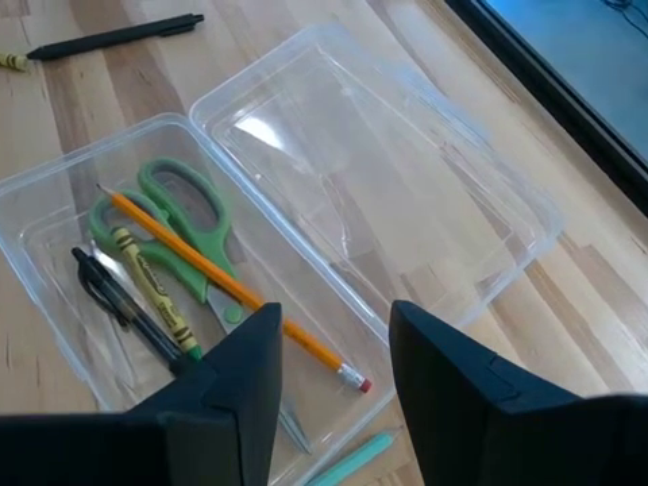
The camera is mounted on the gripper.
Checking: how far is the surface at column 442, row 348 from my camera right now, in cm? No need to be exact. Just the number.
8

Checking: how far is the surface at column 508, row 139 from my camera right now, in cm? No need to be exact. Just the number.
39

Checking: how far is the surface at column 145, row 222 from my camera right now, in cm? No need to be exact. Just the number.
25

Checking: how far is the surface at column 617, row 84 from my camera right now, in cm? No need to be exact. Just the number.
227

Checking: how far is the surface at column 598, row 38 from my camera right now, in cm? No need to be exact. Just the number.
249

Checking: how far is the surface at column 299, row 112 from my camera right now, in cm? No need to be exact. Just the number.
35

